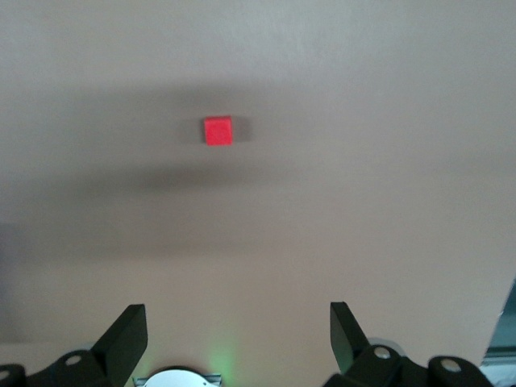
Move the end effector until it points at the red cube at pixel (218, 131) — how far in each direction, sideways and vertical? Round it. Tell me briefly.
Roughly 4 centimeters to the left and 11 centimeters up.

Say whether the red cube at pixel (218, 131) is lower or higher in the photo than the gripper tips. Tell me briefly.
In the photo, the red cube at pixel (218, 131) appears higher than the gripper tips.

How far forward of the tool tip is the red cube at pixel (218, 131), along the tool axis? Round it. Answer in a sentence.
The red cube at pixel (218, 131) is 28 centimeters ahead.

